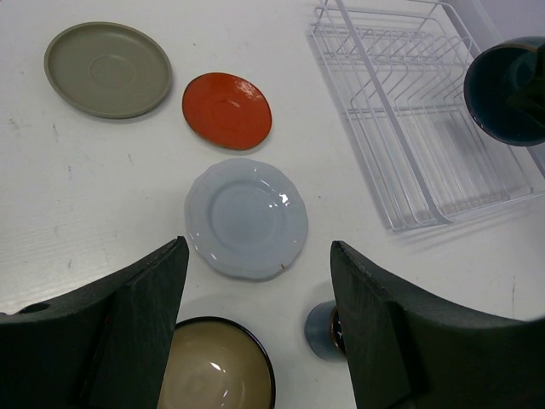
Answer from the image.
(1) fingertips to the orange-red plate at pixel (224, 106) under 800 millimetres? (yes/no)
Solution: yes
(2) Which side would I find the pale blue-white plate at pixel (247, 221) on relative to my fingers, left or right? Tell me briefly.
Solution: Relative to the gripper, the pale blue-white plate at pixel (247, 221) is on the left.
(3) Teleop check — nudging the hand 200 millimetres forward, would it still be short of the pale blue-white plate at pixel (247, 221)? (yes/no)
Solution: no
